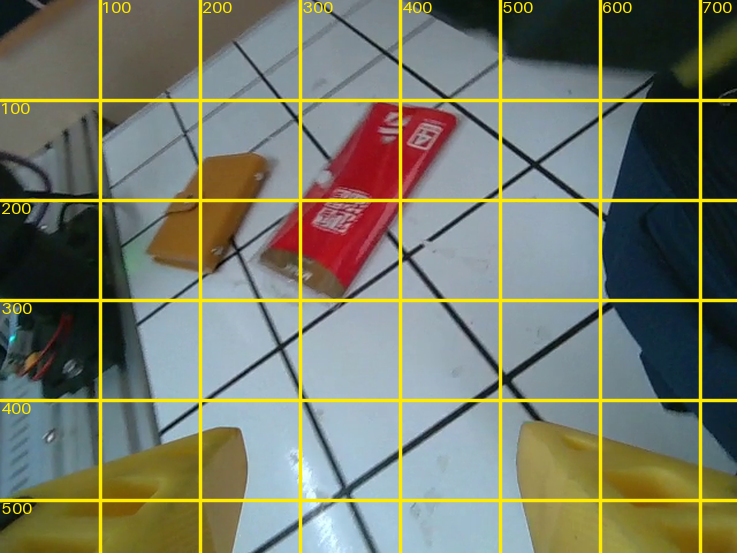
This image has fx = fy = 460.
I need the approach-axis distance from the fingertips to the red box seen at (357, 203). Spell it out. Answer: Twenty-four centimetres
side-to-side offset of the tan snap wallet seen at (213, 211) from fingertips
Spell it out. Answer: Thirteen centimetres left
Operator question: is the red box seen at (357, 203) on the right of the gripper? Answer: Nope
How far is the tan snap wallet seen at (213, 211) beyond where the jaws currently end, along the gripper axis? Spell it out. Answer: Twenty-eight centimetres
